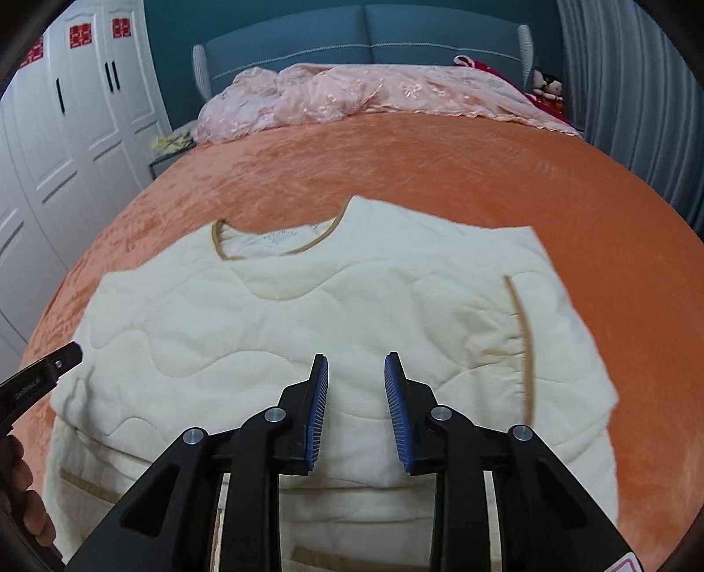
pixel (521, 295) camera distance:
168 mm
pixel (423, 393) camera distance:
90 mm
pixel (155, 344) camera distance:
164 mm
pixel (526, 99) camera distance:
784 mm
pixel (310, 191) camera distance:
405 mm
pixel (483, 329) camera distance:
149 mm
